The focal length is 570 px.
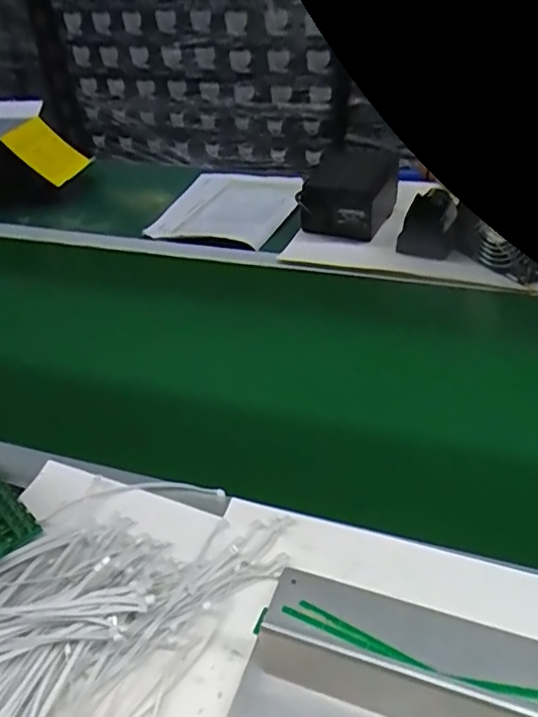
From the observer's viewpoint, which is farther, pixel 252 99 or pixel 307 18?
pixel 252 99

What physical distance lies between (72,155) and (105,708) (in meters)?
0.966

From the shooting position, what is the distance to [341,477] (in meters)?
0.938

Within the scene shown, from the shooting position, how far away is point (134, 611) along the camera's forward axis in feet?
1.281

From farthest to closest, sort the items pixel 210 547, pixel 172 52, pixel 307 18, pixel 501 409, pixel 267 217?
pixel 172 52, pixel 307 18, pixel 267 217, pixel 501 409, pixel 210 547

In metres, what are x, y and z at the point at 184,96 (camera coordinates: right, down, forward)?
(-0.306, -0.955, 2.091)

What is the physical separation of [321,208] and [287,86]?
131.4cm

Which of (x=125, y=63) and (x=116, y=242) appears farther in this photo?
(x=125, y=63)

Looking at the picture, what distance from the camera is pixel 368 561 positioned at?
428 mm

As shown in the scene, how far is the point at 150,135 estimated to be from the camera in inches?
91.93

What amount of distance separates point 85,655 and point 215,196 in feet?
2.621

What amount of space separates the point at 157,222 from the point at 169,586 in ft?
2.177

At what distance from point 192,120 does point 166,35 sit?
313 millimetres

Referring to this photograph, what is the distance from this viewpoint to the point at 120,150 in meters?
2.365

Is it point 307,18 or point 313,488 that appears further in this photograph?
point 307,18

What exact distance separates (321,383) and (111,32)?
71.21 inches

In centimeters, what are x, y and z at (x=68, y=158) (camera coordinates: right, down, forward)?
(-37.3, -37.1, 106.5)

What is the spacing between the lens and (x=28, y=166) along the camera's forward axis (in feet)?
3.387

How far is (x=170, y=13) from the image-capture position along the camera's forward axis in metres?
1.857

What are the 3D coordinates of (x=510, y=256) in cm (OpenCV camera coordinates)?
(30.4, -12.9, 72.4)

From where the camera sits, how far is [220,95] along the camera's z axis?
207.1cm

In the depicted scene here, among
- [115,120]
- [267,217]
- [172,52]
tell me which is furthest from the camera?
[115,120]

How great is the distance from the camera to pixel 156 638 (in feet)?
1.264
